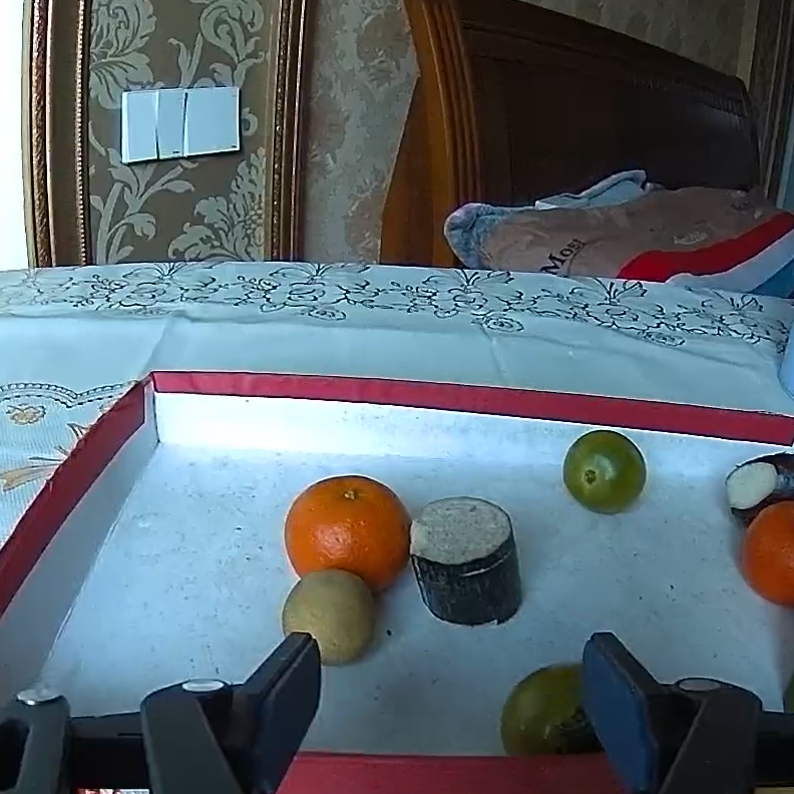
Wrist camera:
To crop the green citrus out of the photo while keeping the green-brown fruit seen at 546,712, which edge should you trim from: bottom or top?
top
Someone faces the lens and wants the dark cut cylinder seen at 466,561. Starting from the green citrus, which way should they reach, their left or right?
right
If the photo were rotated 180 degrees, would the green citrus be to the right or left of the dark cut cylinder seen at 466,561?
left
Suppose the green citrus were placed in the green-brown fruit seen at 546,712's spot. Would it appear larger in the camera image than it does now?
yes
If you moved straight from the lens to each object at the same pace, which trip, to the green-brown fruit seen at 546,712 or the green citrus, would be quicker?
the green-brown fruit
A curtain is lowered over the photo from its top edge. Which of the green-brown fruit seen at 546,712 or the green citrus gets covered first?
the green citrus
